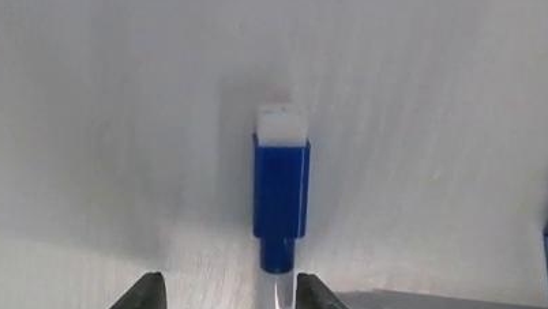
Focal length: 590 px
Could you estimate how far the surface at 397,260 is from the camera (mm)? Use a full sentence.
From the viewpoint of this photo, the surface at 397,260 is 158 mm away.
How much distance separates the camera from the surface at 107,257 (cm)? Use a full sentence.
The surface at 107,257 has a depth from the camera of 15.2 cm.
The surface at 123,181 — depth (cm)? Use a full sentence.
The surface at 123,181 appears at a camera distance of 14.5 cm.
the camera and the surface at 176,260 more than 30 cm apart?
nope
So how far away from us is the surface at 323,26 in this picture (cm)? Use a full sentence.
The camera sees the surface at 323,26 at a depth of 13.8 cm.
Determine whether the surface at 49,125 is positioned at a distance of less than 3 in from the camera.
nope
